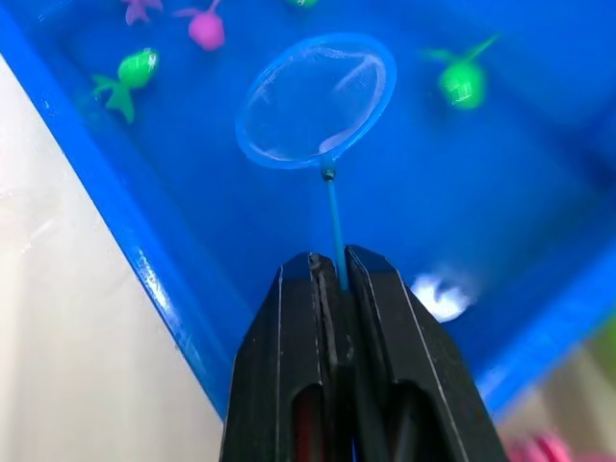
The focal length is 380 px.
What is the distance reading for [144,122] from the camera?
0.638ft

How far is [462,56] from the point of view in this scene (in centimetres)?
17.6

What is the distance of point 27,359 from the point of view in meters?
0.171

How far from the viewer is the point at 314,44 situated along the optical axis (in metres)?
0.166

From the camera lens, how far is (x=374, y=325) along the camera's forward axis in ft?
0.211

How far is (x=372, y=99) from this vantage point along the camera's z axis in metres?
0.154

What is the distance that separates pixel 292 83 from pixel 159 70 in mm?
80

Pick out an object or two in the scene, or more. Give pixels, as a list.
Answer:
- net (317, 100)

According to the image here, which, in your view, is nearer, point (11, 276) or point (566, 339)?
point (566, 339)

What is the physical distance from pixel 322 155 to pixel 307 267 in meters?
0.071

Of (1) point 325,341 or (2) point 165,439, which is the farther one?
(2) point 165,439

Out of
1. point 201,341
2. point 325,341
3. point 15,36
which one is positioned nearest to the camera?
point 325,341

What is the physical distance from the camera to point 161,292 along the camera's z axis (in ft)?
0.343

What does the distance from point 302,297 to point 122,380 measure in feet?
0.432

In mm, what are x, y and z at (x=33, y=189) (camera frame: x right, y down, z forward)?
(-149, -21, 201)

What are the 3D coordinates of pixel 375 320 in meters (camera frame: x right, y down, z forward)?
(0.012, 0.016, 0.064)

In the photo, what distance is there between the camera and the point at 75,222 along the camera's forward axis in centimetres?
19.1

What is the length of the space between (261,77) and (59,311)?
14.6cm
